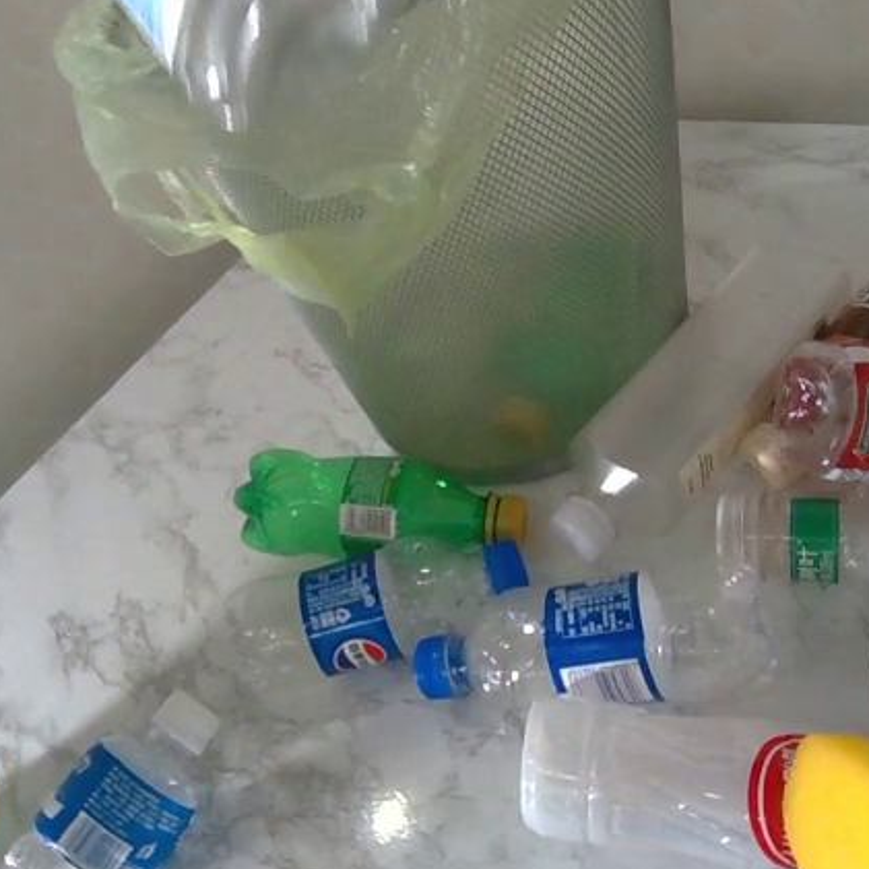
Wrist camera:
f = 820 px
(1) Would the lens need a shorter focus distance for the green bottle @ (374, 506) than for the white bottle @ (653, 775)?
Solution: No
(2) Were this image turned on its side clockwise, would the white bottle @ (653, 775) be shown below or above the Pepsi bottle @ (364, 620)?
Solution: Below
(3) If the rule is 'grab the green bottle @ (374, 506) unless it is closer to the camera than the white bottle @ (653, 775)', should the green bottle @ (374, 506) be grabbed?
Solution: Yes
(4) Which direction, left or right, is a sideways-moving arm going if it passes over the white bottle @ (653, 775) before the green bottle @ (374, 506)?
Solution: Left
